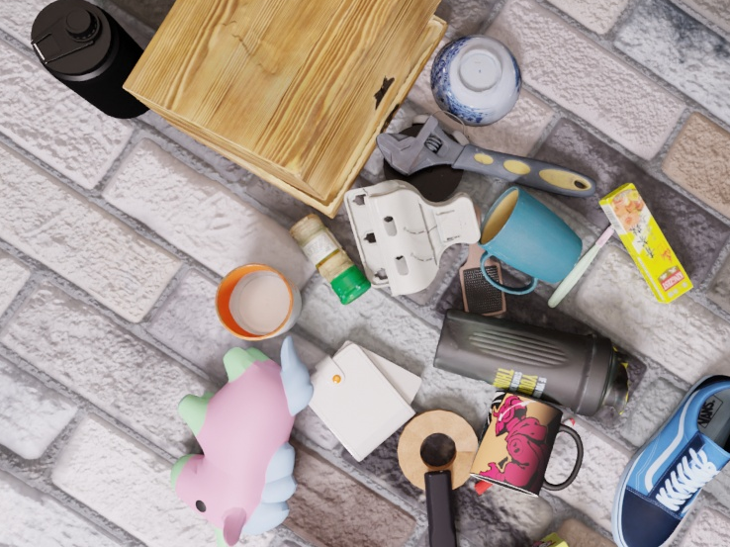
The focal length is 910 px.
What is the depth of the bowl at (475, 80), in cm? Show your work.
Opposite edges: (430, 80), (522, 80)
Actual span across the view ~ 11.0 cm
Span in pixels = 522 - 430 = 92 px
Depth = focal length * actual span / span in pixels = 910 * 11.0 / 92 = 108.8 cm
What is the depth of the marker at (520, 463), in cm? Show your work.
Opposite edges: (476, 473), (578, 472)
Actual span across the view ~ 12.1 cm
Span in pixels = sqrt((578 - 476)**2 + (473 - 472)**2) = 102 px
Depth = focal length * actual span / span in pixels = 910 * 12.1 / 102 = 108.0 cm
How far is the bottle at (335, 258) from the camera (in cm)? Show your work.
Opposite edges: (299, 220), (359, 297)
Actual span across the view ~ 11.4 cm
Span in pixels = sqrt((359 - 299)**2 + (297 - 220)**2) = 98 px
Depth = focal length * actual span / span in pixels = 910 * 11.4 / 98 = 105.9 cm
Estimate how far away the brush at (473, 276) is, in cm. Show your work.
Opposite edges: (475, 243), (486, 316)
Actual span across the view ~ 8.9 cm
Span in pixels = sqrt((486 - 475)**2 + (316 - 243)**2) = 74 px
Depth = focal length * actual span / span in pixels = 910 * 8.9 / 74 = 109.4 cm
